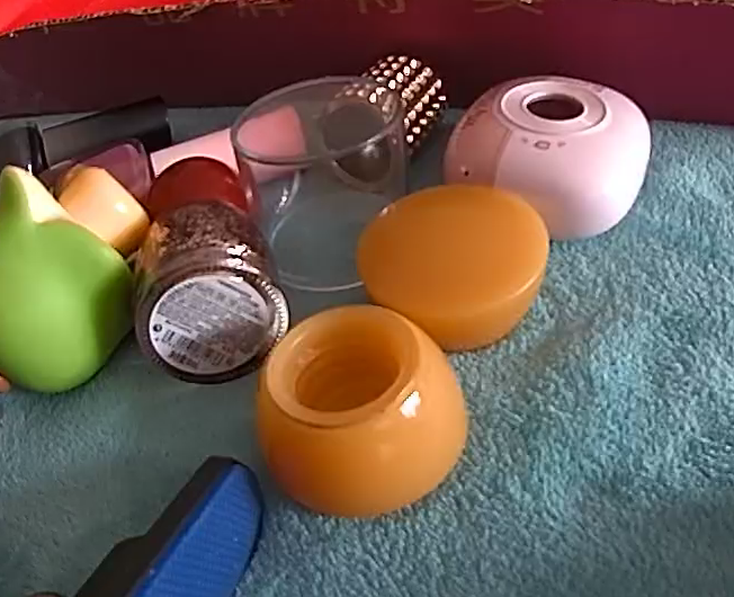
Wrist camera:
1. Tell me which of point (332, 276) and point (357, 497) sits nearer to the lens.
point (357, 497)
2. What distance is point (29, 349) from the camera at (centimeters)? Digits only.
12.9
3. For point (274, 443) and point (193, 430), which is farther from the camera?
point (193, 430)
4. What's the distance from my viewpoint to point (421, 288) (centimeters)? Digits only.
12.5
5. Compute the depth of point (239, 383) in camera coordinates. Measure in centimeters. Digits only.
13.7
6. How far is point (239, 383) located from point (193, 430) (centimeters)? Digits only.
1.4
